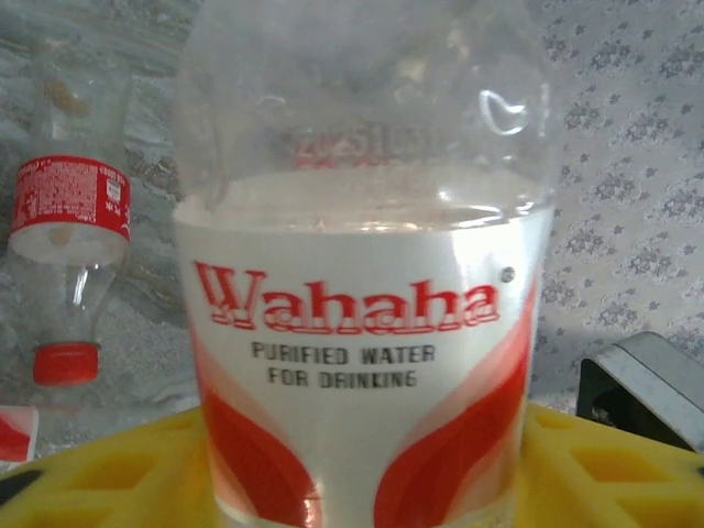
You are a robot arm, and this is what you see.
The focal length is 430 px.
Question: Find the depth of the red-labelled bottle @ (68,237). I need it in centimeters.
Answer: About 24.2cm.

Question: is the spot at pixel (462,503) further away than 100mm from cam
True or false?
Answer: False

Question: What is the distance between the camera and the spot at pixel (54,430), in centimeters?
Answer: 24.9cm, roughly.

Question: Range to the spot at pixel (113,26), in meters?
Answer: About 0.392m from the camera.

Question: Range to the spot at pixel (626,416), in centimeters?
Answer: I'd say 12.4cm.

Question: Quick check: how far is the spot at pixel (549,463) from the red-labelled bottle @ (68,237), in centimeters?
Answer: Best guess: 26.6cm.

